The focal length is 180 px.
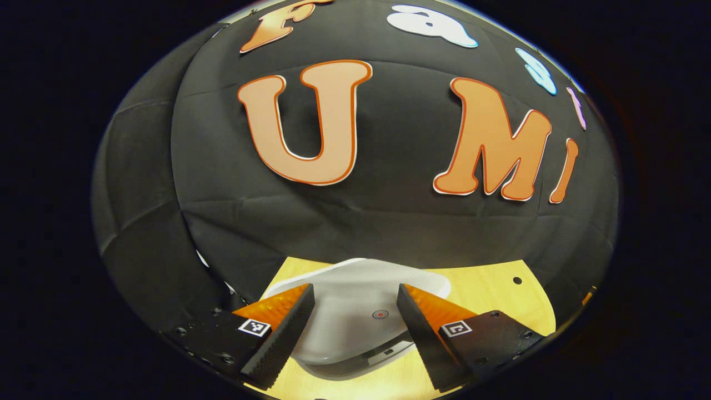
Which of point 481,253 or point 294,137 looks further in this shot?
point 481,253

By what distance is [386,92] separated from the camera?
286mm

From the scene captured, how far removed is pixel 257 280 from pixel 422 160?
0.849 m

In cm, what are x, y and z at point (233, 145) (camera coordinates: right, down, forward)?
(-32.6, -18.0, 36.6)

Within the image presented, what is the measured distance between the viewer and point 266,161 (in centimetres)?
39.9

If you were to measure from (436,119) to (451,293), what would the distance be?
626 millimetres

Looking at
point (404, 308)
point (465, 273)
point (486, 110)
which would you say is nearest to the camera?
point (404, 308)

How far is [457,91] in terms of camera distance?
257 mm

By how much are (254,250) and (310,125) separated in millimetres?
545

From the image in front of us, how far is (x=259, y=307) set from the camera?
9.3 centimetres

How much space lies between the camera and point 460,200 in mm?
411

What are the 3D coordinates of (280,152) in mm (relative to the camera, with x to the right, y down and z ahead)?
(-179, -141, 378)

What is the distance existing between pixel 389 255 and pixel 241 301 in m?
0.790

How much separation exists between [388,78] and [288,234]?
0.566 meters

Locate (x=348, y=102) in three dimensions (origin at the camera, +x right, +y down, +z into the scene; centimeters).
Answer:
(-1.6, -21.6, 28.0)

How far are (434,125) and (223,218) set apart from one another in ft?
2.202

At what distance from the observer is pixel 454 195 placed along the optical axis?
40.3 cm

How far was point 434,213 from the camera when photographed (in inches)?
17.38

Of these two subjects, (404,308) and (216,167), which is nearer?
(404,308)

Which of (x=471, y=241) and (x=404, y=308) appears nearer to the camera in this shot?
(x=404, y=308)

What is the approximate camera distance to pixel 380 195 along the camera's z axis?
42.5 centimetres

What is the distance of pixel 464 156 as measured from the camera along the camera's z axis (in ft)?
1.104

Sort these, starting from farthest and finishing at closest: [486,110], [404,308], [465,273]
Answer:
[465,273] → [486,110] → [404,308]
